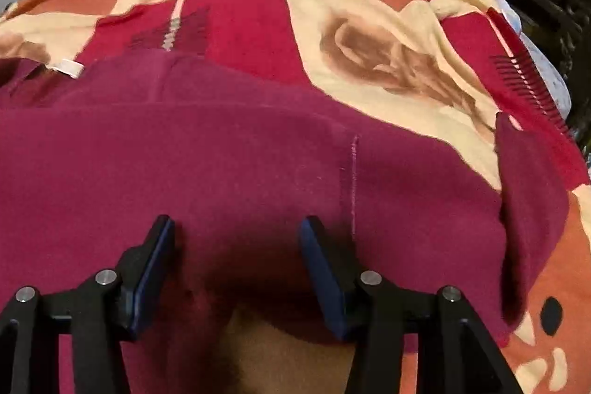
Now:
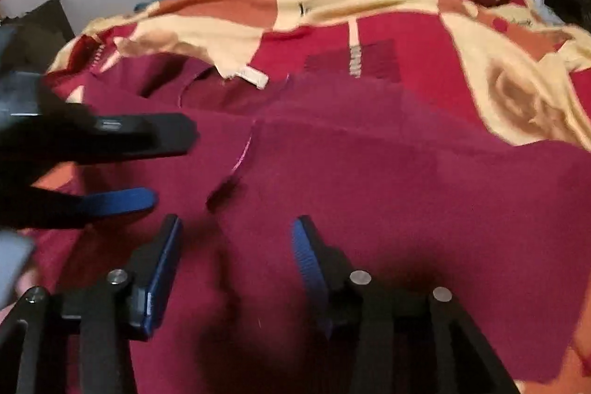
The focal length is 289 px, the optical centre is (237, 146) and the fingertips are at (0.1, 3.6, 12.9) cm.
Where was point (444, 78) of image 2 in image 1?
[268, 35]
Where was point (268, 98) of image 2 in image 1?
[72, 88]
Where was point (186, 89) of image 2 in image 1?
[13, 90]
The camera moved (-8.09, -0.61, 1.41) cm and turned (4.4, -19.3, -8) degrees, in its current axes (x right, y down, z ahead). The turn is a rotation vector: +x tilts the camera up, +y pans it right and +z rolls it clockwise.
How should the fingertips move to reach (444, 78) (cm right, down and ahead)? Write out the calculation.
Same point in image 1: (268, 35)
Lens distortion: too large to triangulate
Depth ≈ 21.9 cm
Right of the camera ≈ 20.0 cm
Down from the camera ≈ -6.6 cm
From the fingertips = (right, down, depth) - fingertips = (20.0, -6.6, 21.9) - (0.1, 3.6, 12.9) = (19.9, -10.2, 9.0) cm
Would the fingertips close on that exact spot? no
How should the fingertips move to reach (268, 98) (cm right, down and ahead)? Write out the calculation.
Same point in image 1: (72, 88)
Lens distortion: too large to triangulate
Depth ≈ 23.8 cm
Right of the camera = (x - centre x) · depth / focal length = (268 - 237) · 23.8 / 289 = 2.6 cm
Down from the camera = (y - centre y) · depth / focal length = (98 - 146) · 23.8 / 289 = -4.0 cm
From the fingertips = (right, down, depth) - fingertips = (2.6, -4.0, 23.8) - (0.1, 3.6, 12.9) = (2.5, -7.6, 10.9) cm
Would the fingertips close on that exact spot? no
